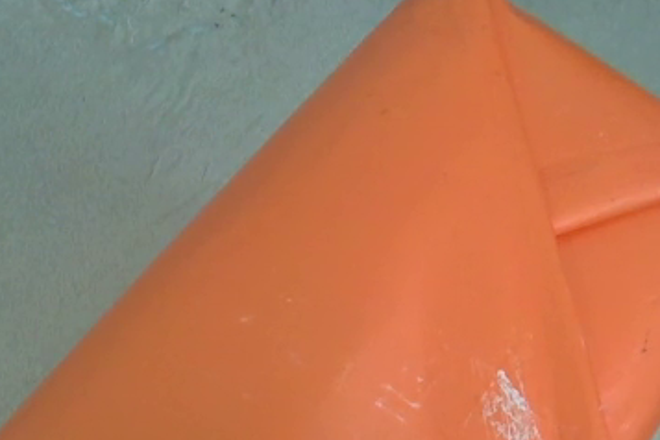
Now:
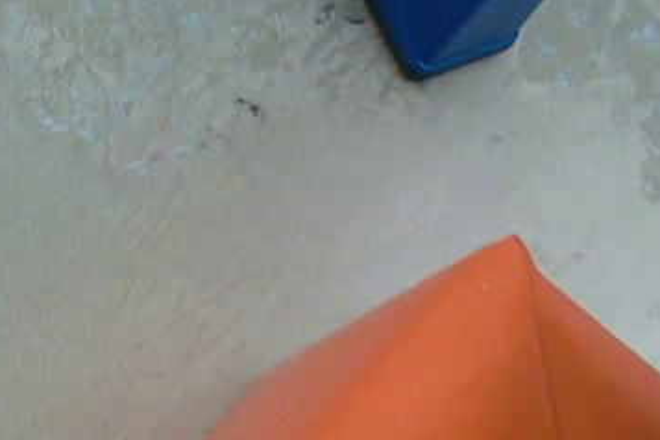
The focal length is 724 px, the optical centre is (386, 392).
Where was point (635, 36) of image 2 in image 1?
out of view
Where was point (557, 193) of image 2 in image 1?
hidden
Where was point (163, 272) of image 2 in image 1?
[186, 145]
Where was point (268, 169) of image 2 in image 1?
[283, 45]
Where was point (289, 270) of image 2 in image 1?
hidden
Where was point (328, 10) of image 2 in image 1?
out of view
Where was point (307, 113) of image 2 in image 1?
out of view
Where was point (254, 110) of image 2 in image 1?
out of view
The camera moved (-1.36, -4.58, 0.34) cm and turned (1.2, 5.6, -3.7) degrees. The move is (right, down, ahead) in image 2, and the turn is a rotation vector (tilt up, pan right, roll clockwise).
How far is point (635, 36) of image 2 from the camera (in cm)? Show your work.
In image 1: out of view, so can't triangulate
Depth ≈ 36.0 cm
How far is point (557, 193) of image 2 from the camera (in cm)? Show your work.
In image 1: hidden, so can't triangulate
Depth ≈ 32.3 cm
